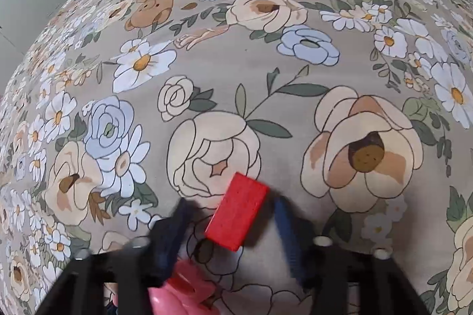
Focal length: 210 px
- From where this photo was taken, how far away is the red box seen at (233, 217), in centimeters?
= 10
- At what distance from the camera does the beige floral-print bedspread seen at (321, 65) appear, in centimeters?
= 14
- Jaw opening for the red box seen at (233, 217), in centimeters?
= 2
